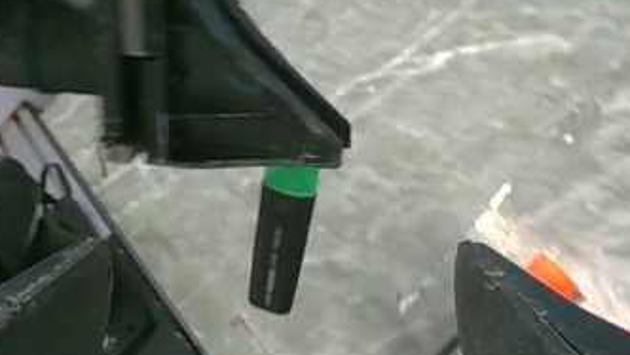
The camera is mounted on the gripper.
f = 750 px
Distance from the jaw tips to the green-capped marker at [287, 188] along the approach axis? 0.140 m
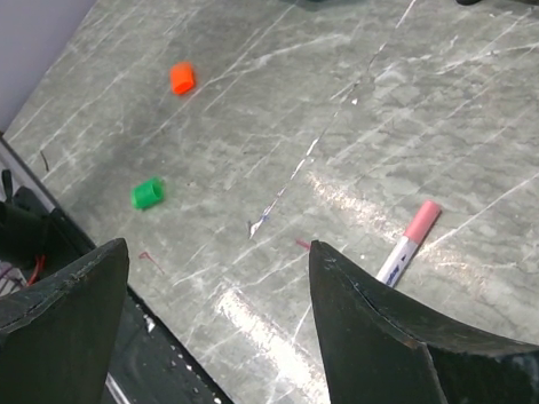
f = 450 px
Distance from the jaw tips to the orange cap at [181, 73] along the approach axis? 0.346 m
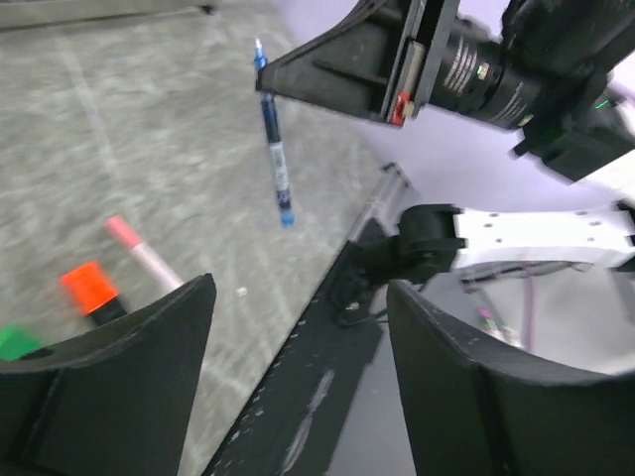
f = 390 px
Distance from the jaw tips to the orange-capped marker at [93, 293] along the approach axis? 0.067 m
